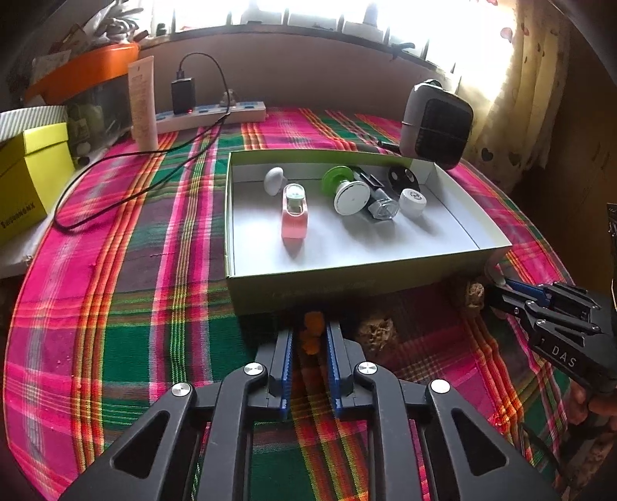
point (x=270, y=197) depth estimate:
20.6 centimeters.
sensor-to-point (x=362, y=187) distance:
18.4 centimeters.
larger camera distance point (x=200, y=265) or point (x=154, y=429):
Point (x=200, y=265).
